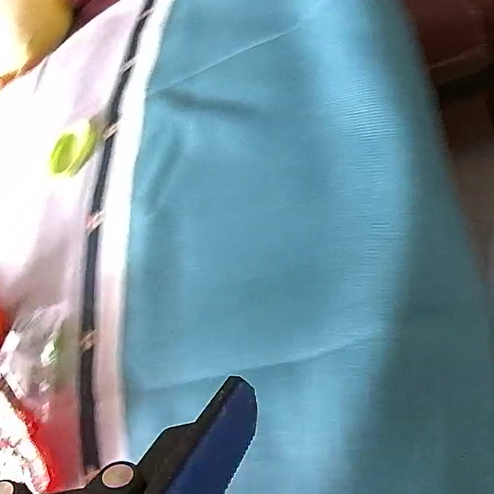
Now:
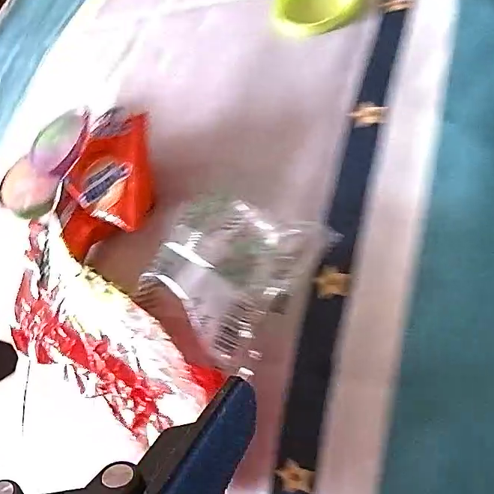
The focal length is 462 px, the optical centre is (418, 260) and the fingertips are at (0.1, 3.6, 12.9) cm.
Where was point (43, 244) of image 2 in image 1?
out of view
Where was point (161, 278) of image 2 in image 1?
[7, 372]
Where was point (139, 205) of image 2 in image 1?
out of view
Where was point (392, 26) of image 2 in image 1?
[108, 149]
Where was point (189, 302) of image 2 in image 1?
[15, 378]
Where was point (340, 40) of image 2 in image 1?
[84, 172]
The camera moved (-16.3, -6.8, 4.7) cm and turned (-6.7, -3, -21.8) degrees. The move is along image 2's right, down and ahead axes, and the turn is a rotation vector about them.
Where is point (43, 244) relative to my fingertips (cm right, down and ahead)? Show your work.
In image 1: out of view, so can't triangulate
Estimated depth ≈ 21.6 cm
Right of the camera ≈ -23.2 cm
Down from the camera ≈ -0.9 cm
Offset = (right, down, depth) − fingertips = (-23.2, -0.9, 21.6) − (0.1, 3.6, 12.9) = (-23.3, -4.5, 8.7) cm
Between the fingers? no
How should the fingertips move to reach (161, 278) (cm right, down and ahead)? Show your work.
In image 1: (7, 372)
Lens distortion: too large to triangulate
Estimated depth ≈ 18.7 cm
Right of the camera ≈ -11.7 cm
Down from the camera ≈ 0.8 cm
Offset = (right, down, depth) − fingertips = (-11.7, 0.8, 18.7) − (0.1, 3.6, 12.9) = (-11.8, -2.8, 5.8) cm
Between the fingers? no
